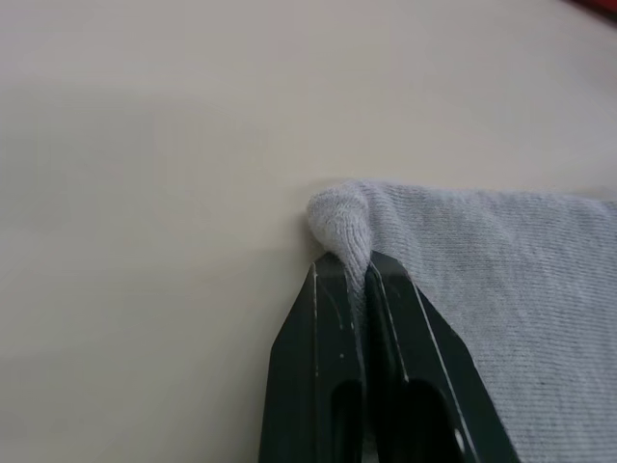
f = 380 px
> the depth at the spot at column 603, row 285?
I'd say 10.7 centimetres.
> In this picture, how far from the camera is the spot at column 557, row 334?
Looks like 9.6 centimetres.
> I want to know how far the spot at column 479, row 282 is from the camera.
It's about 10.0 centimetres away.
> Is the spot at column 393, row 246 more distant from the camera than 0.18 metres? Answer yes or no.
no
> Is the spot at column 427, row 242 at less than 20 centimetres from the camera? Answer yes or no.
yes
